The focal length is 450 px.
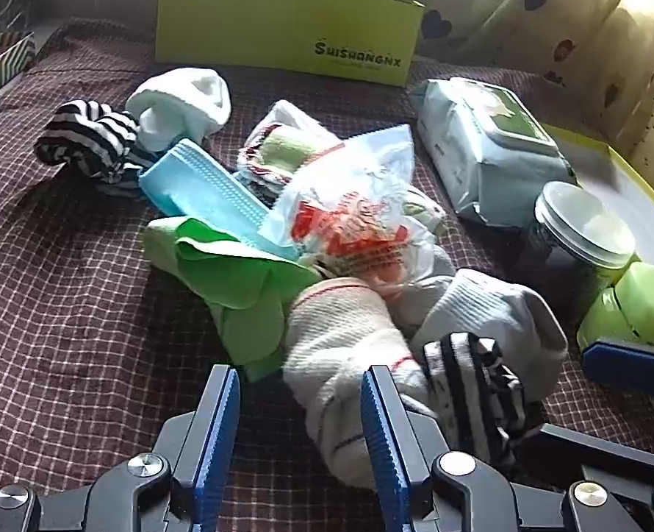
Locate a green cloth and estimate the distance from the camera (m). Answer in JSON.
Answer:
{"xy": [231, 279], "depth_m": 0.174}

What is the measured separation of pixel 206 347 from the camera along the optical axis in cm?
19.3

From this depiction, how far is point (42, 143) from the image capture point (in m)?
0.22

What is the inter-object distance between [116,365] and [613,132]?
2.851 feet

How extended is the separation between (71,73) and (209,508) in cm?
43.0

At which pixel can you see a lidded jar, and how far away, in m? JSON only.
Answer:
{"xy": [585, 227], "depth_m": 0.229}

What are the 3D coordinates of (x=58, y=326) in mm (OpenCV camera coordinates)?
(-123, 28, 180)

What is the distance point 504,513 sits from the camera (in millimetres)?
65

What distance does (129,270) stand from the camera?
21.4 centimetres

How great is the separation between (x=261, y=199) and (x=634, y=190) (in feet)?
1.39

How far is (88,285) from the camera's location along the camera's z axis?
0.655 feet

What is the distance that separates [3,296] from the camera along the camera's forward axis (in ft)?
0.59

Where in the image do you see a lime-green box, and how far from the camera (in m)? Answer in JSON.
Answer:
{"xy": [286, 25], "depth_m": 0.411}

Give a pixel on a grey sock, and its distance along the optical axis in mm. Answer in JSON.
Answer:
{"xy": [497, 319], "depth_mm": 183}

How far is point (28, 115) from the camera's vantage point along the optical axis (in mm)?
294

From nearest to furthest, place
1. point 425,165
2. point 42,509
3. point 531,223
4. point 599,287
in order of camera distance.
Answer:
point 42,509
point 599,287
point 531,223
point 425,165

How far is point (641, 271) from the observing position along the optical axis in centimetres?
21.4

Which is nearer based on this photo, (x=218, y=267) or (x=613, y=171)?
(x=218, y=267)

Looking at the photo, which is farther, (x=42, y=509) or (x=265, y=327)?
(x=265, y=327)

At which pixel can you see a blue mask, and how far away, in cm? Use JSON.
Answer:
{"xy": [202, 187], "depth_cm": 20.9}

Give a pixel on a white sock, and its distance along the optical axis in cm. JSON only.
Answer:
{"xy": [180, 106], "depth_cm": 26.2}

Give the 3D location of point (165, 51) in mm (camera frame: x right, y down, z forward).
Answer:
(-164, -223, 410)

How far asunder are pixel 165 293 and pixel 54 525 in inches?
6.07
